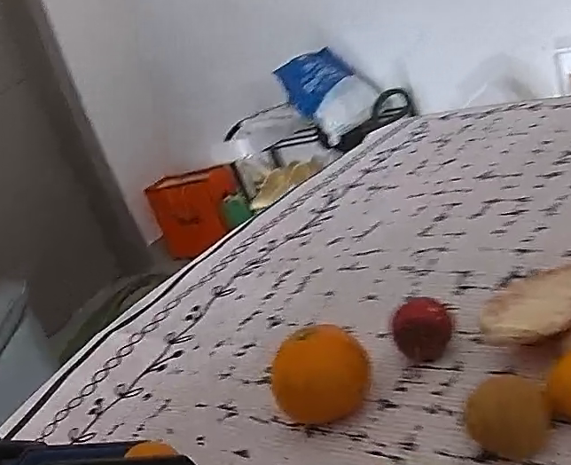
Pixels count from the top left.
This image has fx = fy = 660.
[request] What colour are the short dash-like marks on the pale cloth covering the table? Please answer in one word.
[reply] Black
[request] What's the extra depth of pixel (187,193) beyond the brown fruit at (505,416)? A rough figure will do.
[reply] ~2.4 metres.
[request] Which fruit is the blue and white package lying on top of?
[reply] The blue and white package is not lying on any fruit; it is in the background near the wall.
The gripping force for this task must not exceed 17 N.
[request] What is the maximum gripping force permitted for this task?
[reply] 17 N
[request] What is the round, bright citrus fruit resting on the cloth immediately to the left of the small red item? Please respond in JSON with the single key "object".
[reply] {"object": "orange"}
